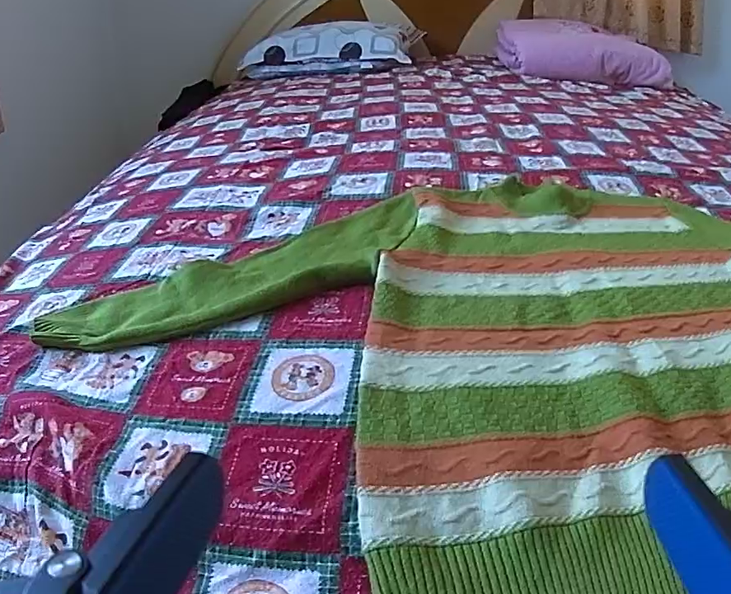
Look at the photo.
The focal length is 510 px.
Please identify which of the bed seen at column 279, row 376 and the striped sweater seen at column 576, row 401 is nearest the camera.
the striped sweater
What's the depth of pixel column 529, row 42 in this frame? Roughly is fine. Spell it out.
one hundred thirty-eight centimetres
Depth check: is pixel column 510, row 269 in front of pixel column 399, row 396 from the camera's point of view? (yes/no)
no
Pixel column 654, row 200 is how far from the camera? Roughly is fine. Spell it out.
sixty centimetres
